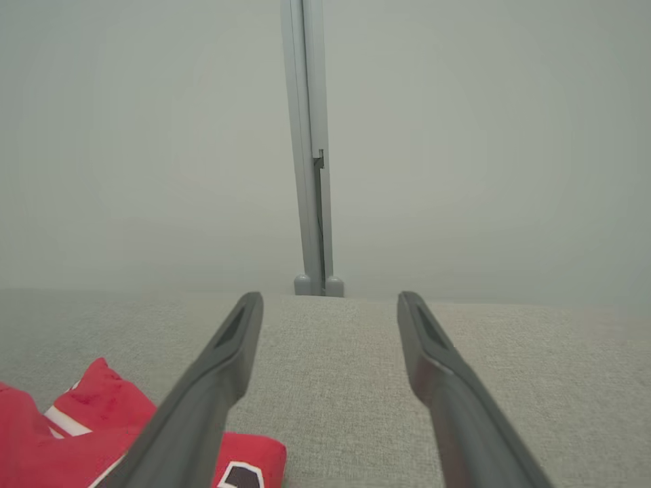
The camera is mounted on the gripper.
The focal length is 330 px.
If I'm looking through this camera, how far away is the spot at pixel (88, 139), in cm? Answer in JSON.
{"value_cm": 71.5}
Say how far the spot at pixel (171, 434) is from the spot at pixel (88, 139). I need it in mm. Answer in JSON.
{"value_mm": 854}
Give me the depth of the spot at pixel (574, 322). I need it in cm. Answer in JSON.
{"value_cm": 32.9}
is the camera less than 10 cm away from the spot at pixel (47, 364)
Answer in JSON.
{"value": false}
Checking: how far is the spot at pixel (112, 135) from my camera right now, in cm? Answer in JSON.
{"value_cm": 70.3}
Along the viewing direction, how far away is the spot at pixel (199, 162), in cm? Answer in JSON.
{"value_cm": 69.1}
